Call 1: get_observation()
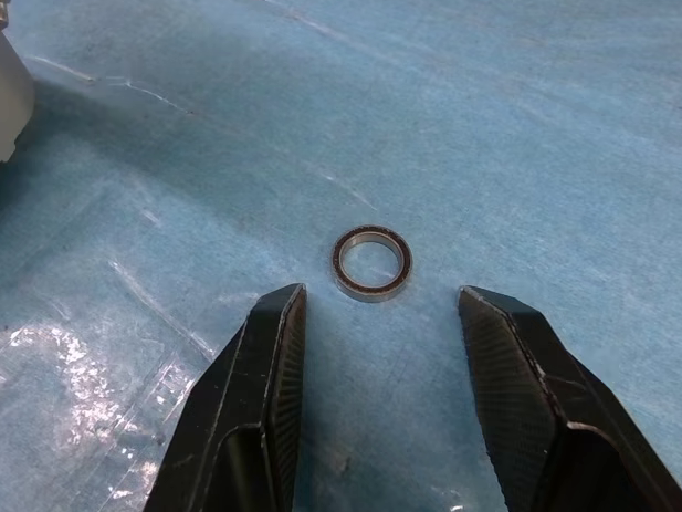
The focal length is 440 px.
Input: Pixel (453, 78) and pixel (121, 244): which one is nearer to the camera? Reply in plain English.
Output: Looking at pixel (453, 78) and pixel (121, 244), what sits nearer the lens is pixel (121, 244).
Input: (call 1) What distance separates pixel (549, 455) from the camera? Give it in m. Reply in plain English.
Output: The depth of pixel (549, 455) is 0.063 meters.
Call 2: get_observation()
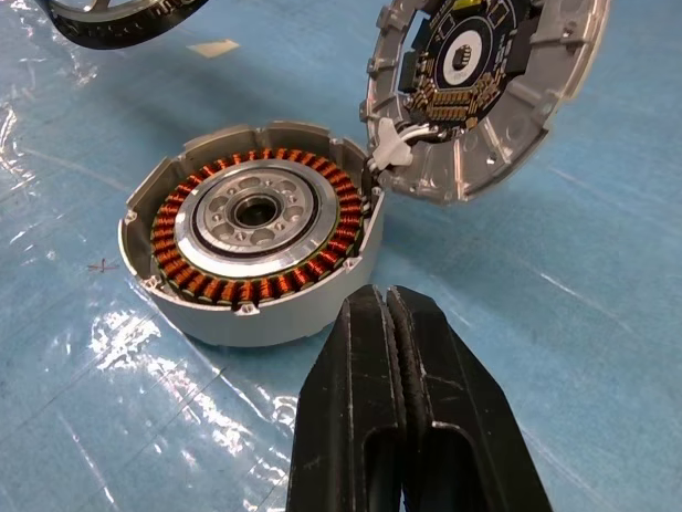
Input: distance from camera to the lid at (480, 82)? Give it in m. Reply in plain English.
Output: By my estimate, the lid at (480, 82) is 0.130 meters from the camera.
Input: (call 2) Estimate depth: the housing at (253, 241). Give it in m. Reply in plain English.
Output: Measured from the camera, the housing at (253, 241) is 0.154 meters away.
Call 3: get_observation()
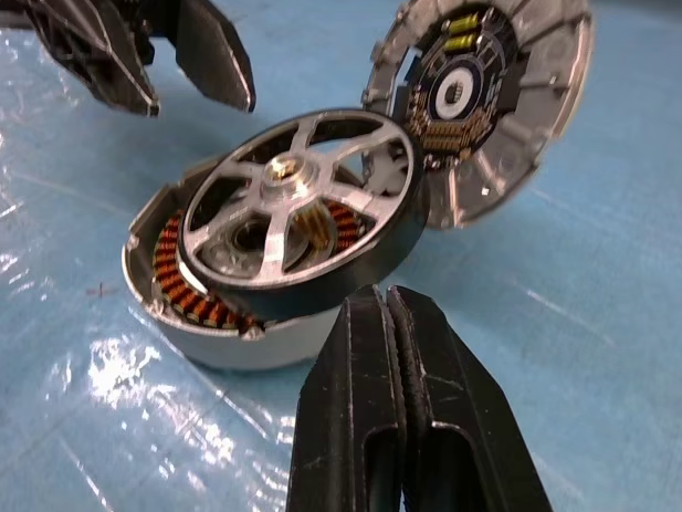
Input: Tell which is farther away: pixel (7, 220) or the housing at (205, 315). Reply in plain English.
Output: For pixel (7, 220) versus the housing at (205, 315), the deeper object is pixel (7, 220).
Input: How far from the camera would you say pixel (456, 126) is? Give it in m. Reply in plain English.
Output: Pixel (456, 126) is at a depth of 0.144 meters.
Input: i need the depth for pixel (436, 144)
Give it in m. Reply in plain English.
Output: The distance from the camera to pixel (436, 144) is 0.150 meters.
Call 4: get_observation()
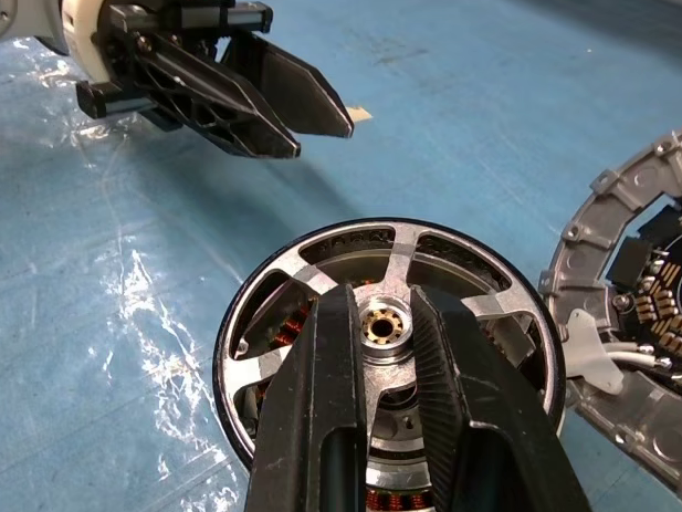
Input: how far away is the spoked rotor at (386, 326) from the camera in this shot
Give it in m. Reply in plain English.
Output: The distance between the camera and the spoked rotor at (386, 326) comes out to 0.101 meters.
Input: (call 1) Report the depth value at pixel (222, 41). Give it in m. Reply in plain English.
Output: Looking through the camera, pixel (222, 41) is about 0.159 meters away.
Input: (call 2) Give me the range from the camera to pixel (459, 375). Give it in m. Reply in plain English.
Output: The photo places pixel (459, 375) at a depth of 0.068 meters.
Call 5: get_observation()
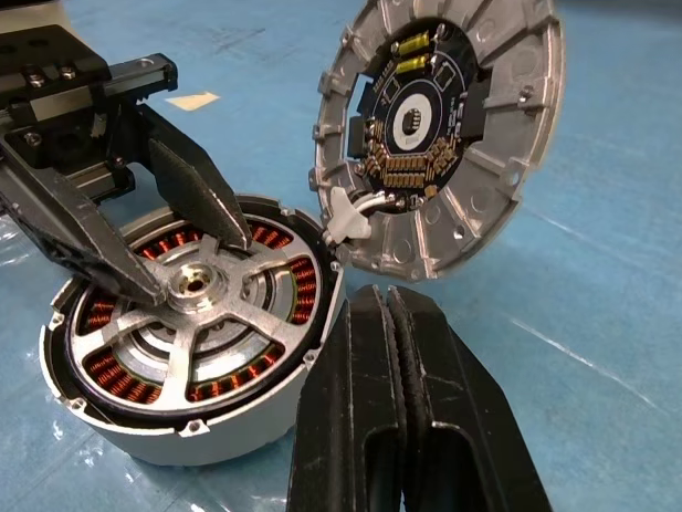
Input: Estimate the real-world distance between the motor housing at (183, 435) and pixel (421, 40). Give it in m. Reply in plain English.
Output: Going straight from the motor housing at (183, 435) to pixel (421, 40) covers 0.121 meters.
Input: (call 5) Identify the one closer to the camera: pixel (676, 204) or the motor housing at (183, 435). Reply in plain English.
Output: Between pixel (676, 204) and the motor housing at (183, 435), the one that comes first in depth is the motor housing at (183, 435).
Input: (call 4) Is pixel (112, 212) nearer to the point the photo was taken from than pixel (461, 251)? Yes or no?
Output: no
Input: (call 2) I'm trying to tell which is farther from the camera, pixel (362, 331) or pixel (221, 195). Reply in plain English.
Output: Between pixel (362, 331) and pixel (221, 195), the greater distance from the camera belongs to pixel (221, 195).
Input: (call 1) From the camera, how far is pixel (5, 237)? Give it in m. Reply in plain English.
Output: The distance from the camera to pixel (5, 237) is 0.114 meters.
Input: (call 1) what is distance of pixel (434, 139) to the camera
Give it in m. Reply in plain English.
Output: The range from the camera to pixel (434, 139) is 0.137 meters.
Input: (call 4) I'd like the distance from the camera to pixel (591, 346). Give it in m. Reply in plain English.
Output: Looking through the camera, pixel (591, 346) is about 0.118 meters away.
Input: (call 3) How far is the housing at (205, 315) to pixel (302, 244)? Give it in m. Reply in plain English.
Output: Pixel (302, 244) lies at a distance from the housing at (205, 315) of about 0.041 meters.
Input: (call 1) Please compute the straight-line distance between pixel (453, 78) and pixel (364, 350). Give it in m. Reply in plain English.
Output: A straight line from pixel (453, 78) to pixel (364, 350) would be 0.103 meters long.
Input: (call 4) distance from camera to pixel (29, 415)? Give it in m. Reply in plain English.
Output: The camera is separated from pixel (29, 415) by 0.144 meters.
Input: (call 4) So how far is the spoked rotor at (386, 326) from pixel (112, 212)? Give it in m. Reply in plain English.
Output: The 3D distance between the spoked rotor at (386, 326) and pixel (112, 212) comes to 0.171 meters.
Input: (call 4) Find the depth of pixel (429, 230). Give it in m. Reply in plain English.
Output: The distance between the lens and pixel (429, 230) is 0.118 meters.
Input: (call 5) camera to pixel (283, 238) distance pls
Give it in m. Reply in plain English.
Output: Pixel (283, 238) is at a depth of 0.151 meters.
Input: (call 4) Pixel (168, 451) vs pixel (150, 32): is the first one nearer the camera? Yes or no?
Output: yes
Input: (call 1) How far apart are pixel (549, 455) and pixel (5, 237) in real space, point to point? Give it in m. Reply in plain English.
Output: The real-world distance between pixel (549, 455) and pixel (5, 237) is approximately 0.137 meters.
